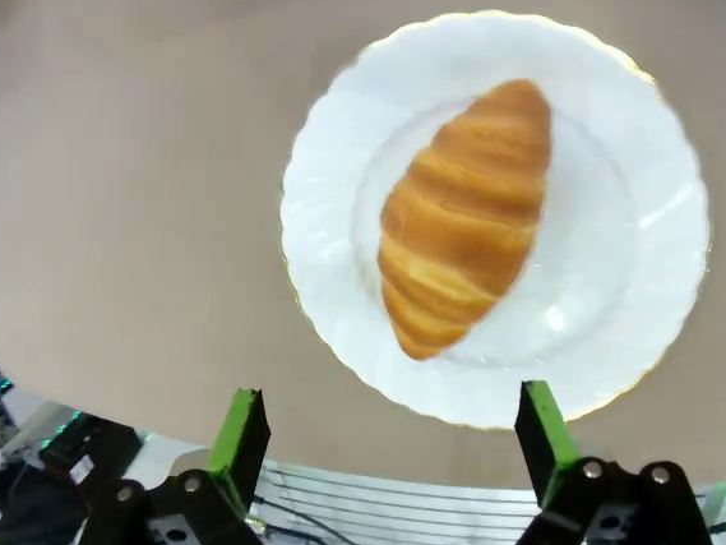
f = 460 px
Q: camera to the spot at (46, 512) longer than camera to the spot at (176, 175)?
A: yes
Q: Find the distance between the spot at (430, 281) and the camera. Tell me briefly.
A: Estimated at 19.5 cm.
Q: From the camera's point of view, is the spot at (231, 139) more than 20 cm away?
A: yes
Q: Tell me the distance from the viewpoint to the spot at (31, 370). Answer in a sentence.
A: It's about 43.1 cm away.
